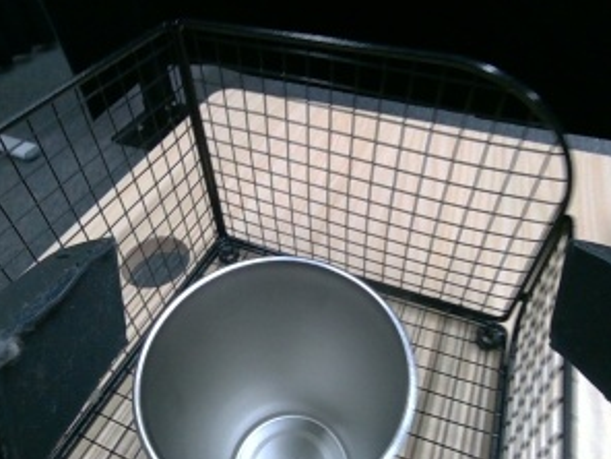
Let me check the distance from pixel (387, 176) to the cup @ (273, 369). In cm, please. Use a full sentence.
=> The cup @ (273, 369) lies at a distance from pixel (387, 176) of about 23.3 cm.
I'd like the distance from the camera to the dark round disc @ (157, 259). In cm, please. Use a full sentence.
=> In this image, the depth of the dark round disc @ (157, 259) is roughly 32.9 cm.
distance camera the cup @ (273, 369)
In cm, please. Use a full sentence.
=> The camera sees the cup @ (273, 369) at a depth of 20.9 cm.
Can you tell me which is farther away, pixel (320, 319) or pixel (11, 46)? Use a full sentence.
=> Of the two, pixel (320, 319) and pixel (11, 46), the farther is pixel (11, 46).
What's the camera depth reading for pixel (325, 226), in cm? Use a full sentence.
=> Relative to the camera, pixel (325, 226) sits at a depth of 35.2 cm.
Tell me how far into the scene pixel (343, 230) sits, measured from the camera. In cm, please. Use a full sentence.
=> The distance from the camera to pixel (343, 230) is 34.8 cm.
